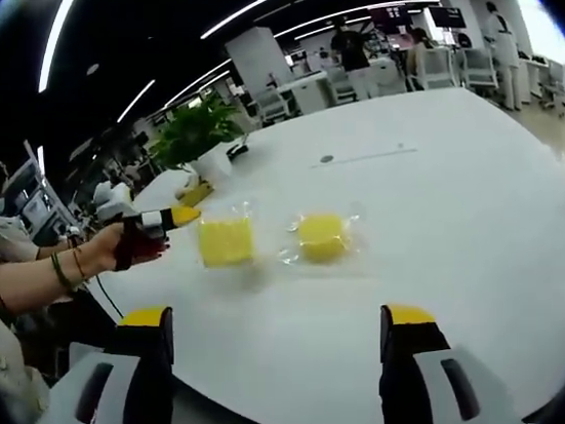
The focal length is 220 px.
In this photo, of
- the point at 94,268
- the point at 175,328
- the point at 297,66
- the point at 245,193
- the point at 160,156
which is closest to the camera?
the point at 94,268

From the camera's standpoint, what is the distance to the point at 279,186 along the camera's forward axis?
587 mm

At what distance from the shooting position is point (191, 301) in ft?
1.250

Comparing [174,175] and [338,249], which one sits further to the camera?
[174,175]

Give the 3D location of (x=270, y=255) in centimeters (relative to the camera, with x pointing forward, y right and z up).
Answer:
(39.7, -2.3, -8.0)

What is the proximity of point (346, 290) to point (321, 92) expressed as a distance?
125.85 inches

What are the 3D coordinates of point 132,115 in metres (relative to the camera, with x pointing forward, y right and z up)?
(4.291, -3.919, 2.572)

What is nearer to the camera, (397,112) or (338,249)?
(338,249)

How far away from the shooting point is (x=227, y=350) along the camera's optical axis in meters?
0.270

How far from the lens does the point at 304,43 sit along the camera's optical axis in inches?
176.79

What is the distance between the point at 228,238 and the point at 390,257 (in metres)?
0.253

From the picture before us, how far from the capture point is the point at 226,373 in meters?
0.238

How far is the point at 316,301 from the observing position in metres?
0.285

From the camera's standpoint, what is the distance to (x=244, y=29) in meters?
3.950

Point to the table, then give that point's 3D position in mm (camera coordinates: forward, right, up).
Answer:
[438,207], at (303, 269, 8)

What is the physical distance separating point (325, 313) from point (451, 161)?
1.361 ft

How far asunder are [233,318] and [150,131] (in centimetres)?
607.5

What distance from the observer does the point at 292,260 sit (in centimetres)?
36.5
